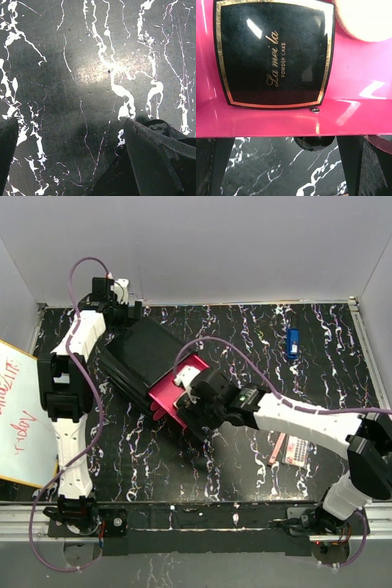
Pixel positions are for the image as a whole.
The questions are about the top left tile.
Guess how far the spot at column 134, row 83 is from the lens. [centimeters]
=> Its depth is about 22.6 centimeters.
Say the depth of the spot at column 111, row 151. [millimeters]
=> Roughly 234 millimeters from the viewpoint.
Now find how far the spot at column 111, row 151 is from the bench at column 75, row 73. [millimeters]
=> About 111 millimeters, straight-line.
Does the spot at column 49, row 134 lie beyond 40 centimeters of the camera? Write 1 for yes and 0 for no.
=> 0
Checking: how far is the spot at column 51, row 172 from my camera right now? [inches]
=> 8.8 inches.
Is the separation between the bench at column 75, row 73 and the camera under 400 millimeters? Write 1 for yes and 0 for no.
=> 1
